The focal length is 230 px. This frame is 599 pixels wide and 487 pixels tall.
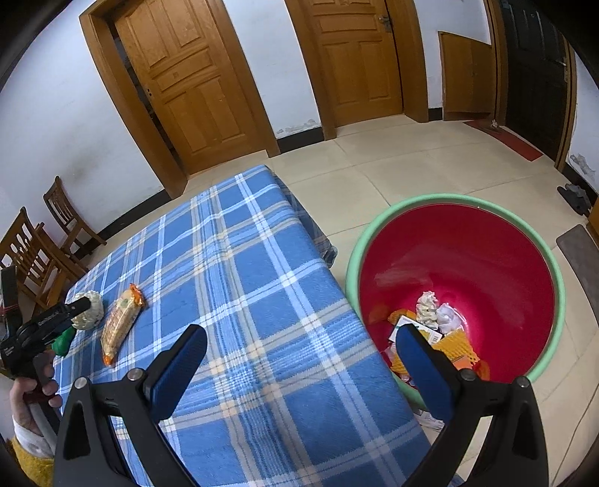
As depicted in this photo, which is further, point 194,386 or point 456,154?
point 456,154

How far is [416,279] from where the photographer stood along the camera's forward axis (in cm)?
36.5

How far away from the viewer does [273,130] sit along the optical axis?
1.470 metres

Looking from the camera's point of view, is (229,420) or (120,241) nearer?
(229,420)

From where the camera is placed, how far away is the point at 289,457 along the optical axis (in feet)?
0.357

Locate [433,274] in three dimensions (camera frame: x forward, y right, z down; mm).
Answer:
(353, 233, 24)

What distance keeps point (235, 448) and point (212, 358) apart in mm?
78

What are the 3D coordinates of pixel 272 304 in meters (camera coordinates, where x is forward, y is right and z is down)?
(0.188, -0.023, 0.037)

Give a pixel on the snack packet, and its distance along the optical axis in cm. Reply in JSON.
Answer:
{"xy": [122, 324], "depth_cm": 20.0}

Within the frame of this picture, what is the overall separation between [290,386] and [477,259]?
0.310m

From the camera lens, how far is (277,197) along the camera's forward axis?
0.280m

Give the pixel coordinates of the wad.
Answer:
(95,316)

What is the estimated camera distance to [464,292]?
1.109 ft

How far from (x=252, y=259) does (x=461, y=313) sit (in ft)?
1.255

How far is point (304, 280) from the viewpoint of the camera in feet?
0.636

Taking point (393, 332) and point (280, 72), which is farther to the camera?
point (280, 72)

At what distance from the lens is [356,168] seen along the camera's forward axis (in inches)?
49.73

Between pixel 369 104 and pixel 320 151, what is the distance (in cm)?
74.9

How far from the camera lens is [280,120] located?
1.422 m
